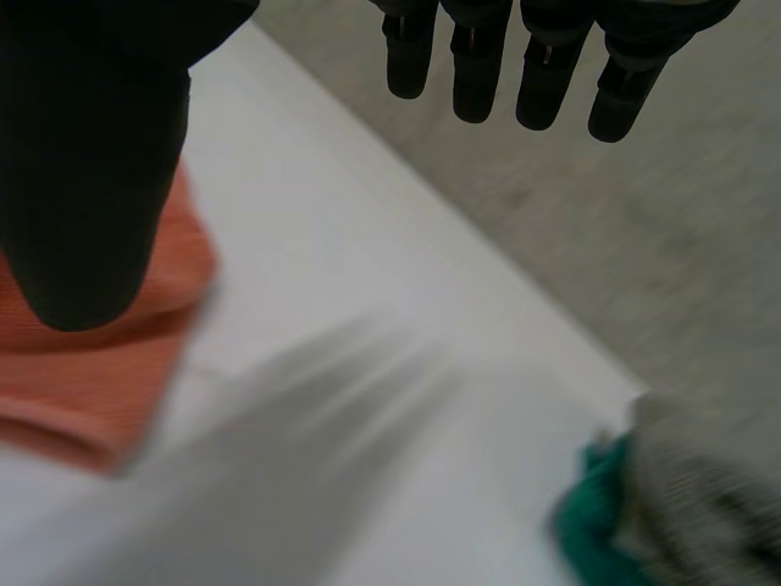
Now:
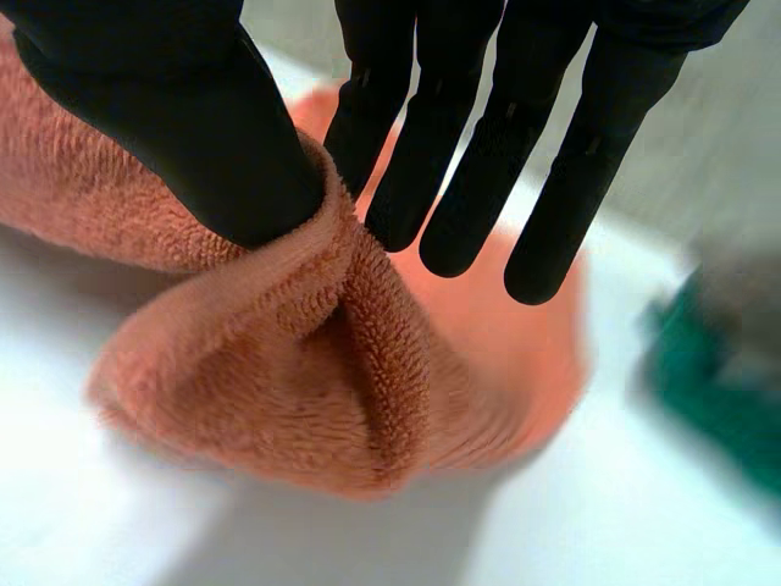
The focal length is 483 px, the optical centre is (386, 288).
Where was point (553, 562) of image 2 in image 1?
out of view
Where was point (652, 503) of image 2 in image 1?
out of view
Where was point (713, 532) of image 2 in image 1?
out of view
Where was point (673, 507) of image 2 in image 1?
out of view
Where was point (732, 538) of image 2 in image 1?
out of view
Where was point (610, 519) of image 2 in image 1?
out of view
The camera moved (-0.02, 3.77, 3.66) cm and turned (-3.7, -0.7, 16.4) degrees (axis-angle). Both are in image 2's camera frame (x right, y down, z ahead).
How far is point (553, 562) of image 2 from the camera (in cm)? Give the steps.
Match in image 1: out of view, so can't triangulate
Depth by eye ≈ 18.2 cm
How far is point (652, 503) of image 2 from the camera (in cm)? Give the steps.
Match in image 1: out of view, so can't triangulate
Depth by eye ≈ 22.6 cm
